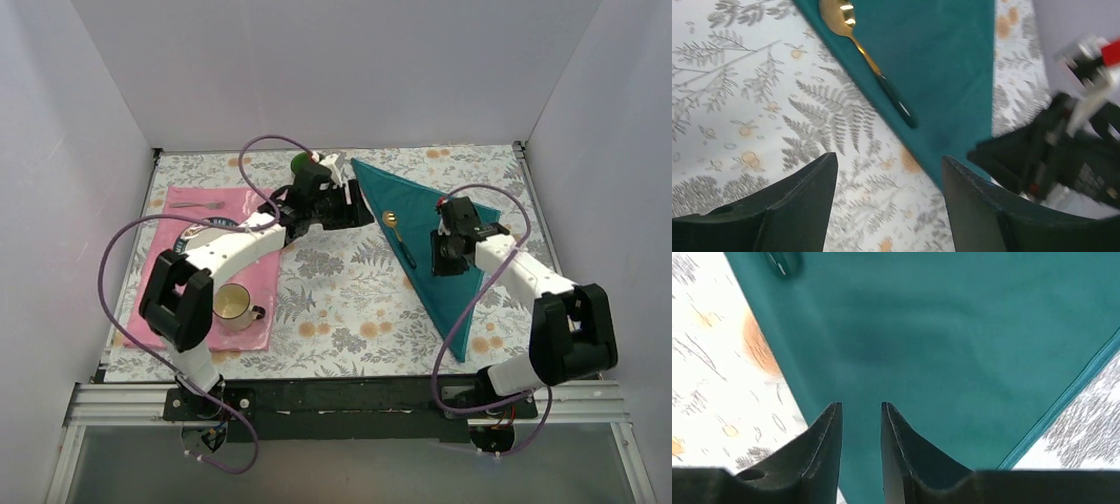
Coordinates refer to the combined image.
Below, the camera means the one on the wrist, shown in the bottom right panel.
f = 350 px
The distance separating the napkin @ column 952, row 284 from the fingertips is three inches.
